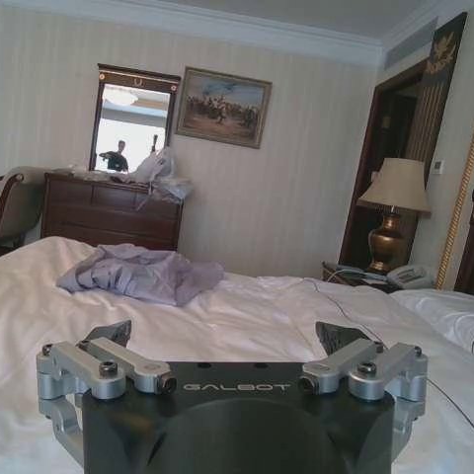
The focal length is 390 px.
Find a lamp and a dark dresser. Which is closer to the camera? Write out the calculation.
Lamp: pixel (397, 187), depth ≈ 227.5 cm
Dark dresser: pixel (94, 212), depth ≈ 321.5 cm
Comparison: 227.5 < 321.5
Closer to the camera: lamp
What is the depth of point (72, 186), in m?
3.178
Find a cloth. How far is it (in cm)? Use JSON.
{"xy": [162, 276], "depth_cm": 127.6}
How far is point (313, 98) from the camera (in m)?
3.542
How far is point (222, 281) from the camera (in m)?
1.609
